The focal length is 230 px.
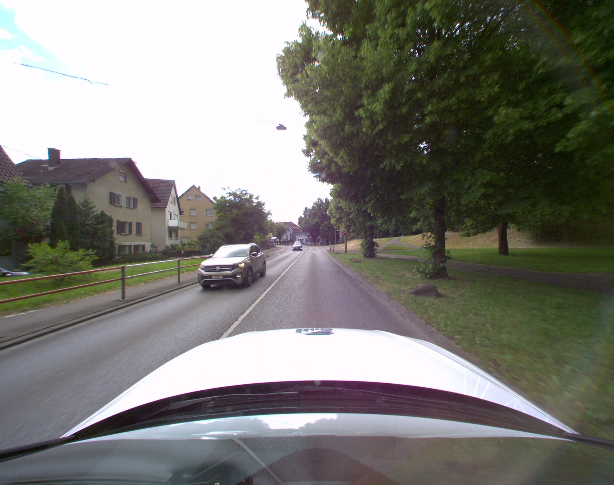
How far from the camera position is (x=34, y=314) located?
4878 millimetres

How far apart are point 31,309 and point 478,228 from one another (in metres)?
27.7

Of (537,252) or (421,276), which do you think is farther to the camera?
(537,252)

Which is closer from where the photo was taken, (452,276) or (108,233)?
(452,276)

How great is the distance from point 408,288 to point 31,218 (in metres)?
21.5

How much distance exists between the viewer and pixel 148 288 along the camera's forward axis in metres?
7.76

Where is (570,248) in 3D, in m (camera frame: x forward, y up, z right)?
(20.13, -0.64, 22.74)

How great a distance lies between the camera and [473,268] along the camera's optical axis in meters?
11.4

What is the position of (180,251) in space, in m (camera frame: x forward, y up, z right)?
(31.30, -1.35, -17.81)

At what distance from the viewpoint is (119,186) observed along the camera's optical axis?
74.1 ft

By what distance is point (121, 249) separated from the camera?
22176mm

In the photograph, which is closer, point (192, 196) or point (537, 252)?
point (537, 252)

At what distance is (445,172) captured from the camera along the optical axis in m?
5.97

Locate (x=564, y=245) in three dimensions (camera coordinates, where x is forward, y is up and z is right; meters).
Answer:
(23.08, -0.43, 25.46)

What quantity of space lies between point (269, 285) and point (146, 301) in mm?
3609

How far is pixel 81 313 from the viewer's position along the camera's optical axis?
497 cm

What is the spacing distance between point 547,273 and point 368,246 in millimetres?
10461

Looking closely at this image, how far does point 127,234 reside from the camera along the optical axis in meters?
23.5

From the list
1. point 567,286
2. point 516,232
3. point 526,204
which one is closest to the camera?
point 526,204

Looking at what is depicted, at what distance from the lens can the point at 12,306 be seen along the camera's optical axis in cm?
519

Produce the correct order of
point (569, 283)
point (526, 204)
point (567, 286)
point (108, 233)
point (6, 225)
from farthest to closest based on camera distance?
point (108, 233)
point (6, 225)
point (569, 283)
point (567, 286)
point (526, 204)

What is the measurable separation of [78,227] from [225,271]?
16.0 meters

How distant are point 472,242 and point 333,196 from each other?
29.4 m
